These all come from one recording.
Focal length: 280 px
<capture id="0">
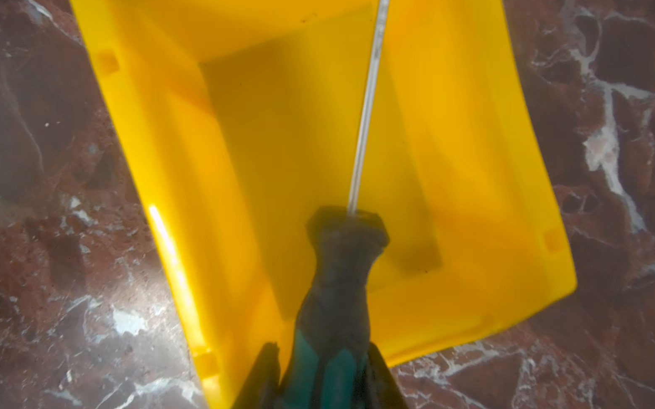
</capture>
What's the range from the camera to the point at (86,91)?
15.2 centimeters
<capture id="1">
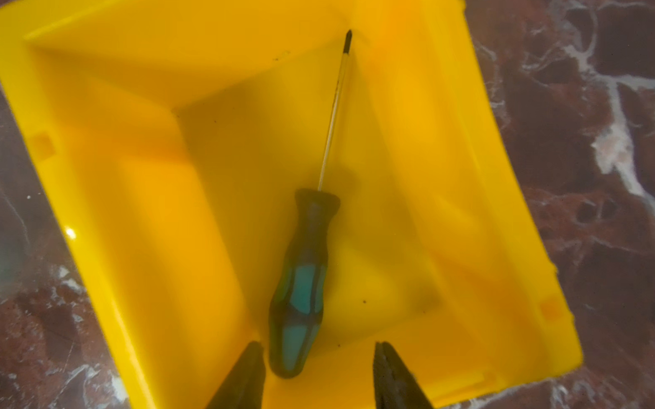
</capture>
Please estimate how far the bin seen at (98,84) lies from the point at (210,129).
5.2 centimeters
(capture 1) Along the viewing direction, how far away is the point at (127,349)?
7.7 centimeters
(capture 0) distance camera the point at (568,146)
16.7 centimeters
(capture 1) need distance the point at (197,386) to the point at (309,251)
6.2 centimeters
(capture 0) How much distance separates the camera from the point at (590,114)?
16.6 centimeters
